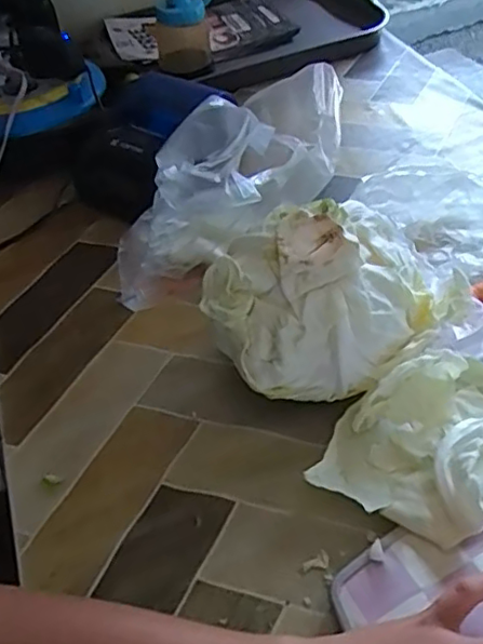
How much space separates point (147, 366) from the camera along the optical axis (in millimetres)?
515

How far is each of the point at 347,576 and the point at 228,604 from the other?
71 mm

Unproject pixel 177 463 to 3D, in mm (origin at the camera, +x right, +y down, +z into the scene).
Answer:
(-43, 95, 454)

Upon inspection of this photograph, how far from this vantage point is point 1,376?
0.511m

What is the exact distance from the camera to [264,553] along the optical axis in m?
0.412

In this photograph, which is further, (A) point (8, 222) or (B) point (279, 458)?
(A) point (8, 222)

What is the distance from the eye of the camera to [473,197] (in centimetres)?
59.7

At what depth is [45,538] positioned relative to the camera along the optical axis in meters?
0.426

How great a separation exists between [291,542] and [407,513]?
0.242 feet

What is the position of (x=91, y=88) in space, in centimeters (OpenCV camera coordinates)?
(-16.6, -25.8, 68.9)

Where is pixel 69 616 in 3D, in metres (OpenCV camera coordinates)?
(-0.085, 0.144, 0.337)

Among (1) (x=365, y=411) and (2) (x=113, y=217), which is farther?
(2) (x=113, y=217)

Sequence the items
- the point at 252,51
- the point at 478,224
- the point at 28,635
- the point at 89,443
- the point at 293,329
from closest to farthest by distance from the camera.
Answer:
the point at 28,635
the point at 293,329
the point at 89,443
the point at 478,224
the point at 252,51

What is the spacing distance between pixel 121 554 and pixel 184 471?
65 mm

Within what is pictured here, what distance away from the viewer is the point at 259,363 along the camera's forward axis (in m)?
0.435

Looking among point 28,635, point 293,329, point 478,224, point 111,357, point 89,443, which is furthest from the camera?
point 478,224

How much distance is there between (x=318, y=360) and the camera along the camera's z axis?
0.430 m

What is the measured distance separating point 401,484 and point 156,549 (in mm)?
158

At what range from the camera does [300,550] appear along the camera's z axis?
1.348 ft

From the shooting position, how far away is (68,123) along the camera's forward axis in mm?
656

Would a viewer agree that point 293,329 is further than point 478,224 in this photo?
No

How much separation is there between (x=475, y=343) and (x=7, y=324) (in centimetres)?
37.6

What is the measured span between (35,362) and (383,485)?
282 mm
